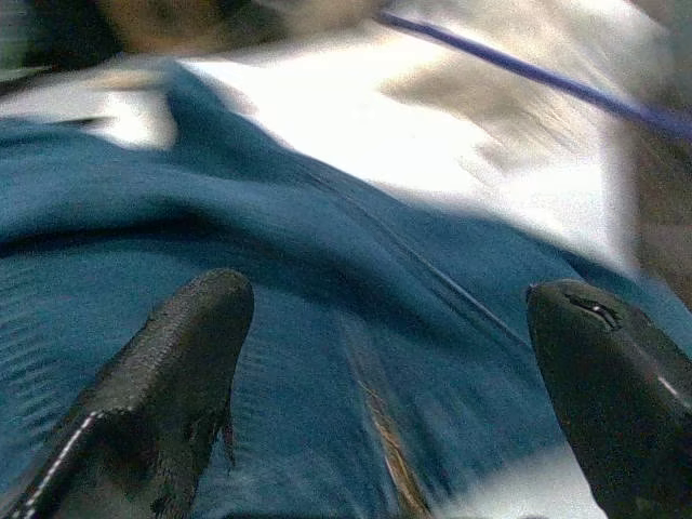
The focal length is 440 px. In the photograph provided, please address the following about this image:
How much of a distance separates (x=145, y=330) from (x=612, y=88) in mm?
368

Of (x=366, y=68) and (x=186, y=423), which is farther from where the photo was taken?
(x=366, y=68)

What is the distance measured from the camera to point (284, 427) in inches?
6.28

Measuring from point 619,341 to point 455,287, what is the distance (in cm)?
10.1

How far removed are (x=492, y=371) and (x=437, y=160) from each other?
0.150 m

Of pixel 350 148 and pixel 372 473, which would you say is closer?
pixel 372 473

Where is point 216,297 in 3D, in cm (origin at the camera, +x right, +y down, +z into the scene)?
(-2.4, 0.7, 8.2)

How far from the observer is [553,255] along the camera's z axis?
0.176 metres

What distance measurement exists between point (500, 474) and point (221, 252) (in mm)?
135

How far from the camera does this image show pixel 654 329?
2.77 inches

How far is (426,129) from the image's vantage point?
11.36 inches

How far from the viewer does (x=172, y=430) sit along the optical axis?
0.065m

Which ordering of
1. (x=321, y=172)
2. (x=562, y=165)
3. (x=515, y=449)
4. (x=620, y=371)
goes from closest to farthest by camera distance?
1. (x=620, y=371)
2. (x=515, y=449)
3. (x=321, y=172)
4. (x=562, y=165)

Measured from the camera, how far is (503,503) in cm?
14.4

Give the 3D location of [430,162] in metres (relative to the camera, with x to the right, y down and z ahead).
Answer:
(0.050, -0.059, 0.268)

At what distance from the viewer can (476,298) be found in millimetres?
168

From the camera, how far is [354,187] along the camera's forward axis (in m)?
0.195

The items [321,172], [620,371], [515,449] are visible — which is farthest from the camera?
[321,172]

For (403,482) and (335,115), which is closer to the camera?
(403,482)

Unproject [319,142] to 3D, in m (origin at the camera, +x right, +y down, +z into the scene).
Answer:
(-0.018, -0.076, 0.283)

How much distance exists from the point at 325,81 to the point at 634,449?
13.49 inches

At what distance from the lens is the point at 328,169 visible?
21.3 centimetres

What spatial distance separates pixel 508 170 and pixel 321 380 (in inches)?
8.29
